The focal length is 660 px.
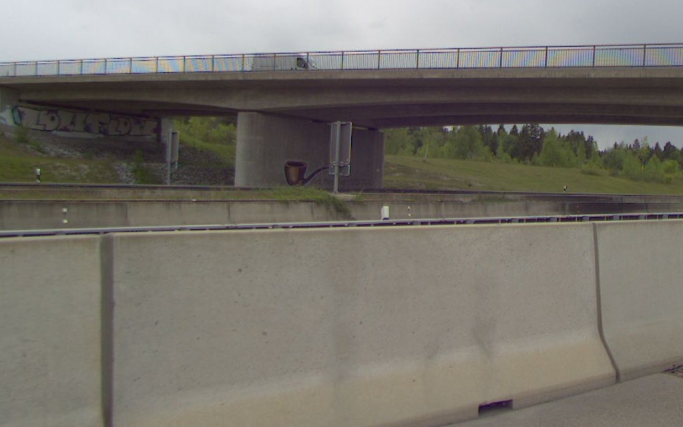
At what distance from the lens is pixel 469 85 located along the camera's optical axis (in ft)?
124

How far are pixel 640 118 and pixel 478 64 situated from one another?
571 inches

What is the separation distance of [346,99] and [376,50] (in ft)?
14.4

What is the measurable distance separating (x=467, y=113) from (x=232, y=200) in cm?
2478

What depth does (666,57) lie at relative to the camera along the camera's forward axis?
30.8 metres

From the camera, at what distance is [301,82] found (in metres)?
42.9

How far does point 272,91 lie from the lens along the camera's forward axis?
4496cm

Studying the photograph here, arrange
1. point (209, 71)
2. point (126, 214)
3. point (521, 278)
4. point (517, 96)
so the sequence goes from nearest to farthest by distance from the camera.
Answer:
point (521, 278) < point (126, 214) < point (517, 96) < point (209, 71)

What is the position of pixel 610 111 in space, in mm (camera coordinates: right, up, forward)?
(16593, 6032, 38662)

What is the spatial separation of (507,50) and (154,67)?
25.5 metres

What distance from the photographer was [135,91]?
168ft

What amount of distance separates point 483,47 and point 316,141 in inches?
667

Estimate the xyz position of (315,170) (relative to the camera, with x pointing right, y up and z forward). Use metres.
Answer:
(-1.81, 3.04, 49.10)

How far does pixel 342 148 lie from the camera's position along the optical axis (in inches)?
1078

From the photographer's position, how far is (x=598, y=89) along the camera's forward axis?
112ft

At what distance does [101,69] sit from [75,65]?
291 cm

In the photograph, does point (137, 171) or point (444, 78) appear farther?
point (137, 171)

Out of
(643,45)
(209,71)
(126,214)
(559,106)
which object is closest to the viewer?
(126,214)

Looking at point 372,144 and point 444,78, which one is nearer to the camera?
point 444,78

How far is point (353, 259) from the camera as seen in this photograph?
390 cm

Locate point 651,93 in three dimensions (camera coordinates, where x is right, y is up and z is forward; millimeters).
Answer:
(16418, 6084, 32900)

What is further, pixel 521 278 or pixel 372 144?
pixel 372 144

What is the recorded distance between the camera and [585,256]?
4880 mm
